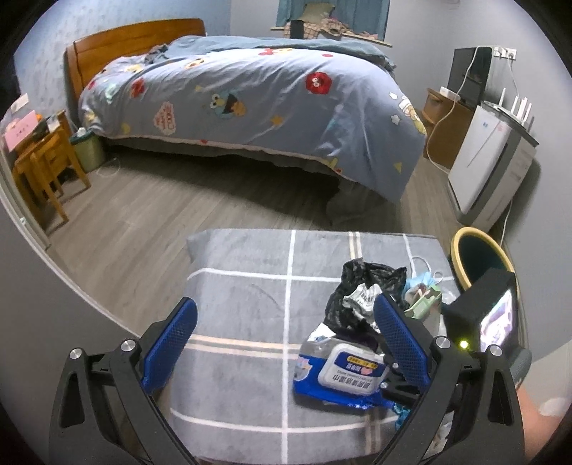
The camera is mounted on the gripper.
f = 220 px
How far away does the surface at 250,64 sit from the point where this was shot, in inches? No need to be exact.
roughly 22 in
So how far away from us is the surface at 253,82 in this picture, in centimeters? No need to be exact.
roughly 57 cm
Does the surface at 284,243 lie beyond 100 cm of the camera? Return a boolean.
false
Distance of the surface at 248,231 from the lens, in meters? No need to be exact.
roughly 0.42 m
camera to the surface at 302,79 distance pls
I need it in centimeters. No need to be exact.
roughly 53 cm
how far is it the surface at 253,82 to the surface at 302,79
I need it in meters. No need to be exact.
roughly 0.16 m
